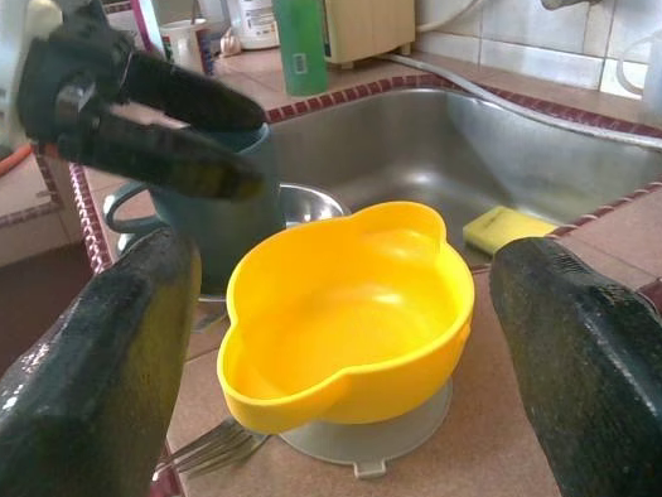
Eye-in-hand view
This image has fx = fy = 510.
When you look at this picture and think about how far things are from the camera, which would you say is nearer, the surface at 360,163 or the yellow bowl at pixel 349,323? The yellow bowl at pixel 349,323
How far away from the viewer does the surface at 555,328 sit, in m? 0.077 metres
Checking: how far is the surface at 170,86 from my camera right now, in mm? 268 millimetres
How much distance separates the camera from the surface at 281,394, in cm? 21.1 centimetres
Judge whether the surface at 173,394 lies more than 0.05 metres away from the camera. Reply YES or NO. YES
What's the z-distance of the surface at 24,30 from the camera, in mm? 191 millimetres
